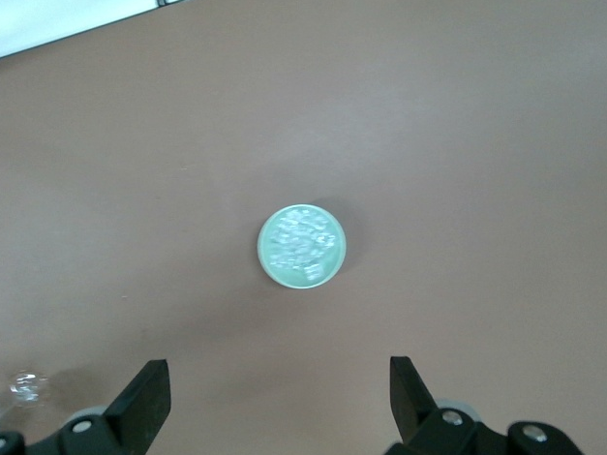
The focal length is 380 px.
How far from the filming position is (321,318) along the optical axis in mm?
653

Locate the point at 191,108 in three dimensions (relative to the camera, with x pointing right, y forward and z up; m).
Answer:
(-0.183, 0.611, 0.194)

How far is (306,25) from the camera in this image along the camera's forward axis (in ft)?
1.961

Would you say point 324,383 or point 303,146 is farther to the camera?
point 324,383

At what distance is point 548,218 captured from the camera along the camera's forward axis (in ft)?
2.085

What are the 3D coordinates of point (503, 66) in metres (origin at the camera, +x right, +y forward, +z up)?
(0.328, 0.607, 0.264)

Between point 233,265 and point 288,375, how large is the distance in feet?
0.717

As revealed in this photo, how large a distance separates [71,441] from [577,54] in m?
0.794

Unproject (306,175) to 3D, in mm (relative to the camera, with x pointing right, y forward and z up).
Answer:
(5, 626, 86)

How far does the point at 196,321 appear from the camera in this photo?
65.3 centimetres

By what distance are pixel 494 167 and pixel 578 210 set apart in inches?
6.57

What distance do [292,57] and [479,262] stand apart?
467mm

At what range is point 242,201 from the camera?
2.068 feet

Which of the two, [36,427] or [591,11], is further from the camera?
[36,427]

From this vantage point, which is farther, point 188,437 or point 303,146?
point 188,437

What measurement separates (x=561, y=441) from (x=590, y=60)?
73.1cm

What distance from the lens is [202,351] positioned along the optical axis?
0.660 meters

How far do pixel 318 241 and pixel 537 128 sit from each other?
0.413 meters

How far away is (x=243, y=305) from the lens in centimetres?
65.0

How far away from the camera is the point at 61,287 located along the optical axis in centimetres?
64.5

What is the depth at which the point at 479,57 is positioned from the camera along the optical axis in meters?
0.605
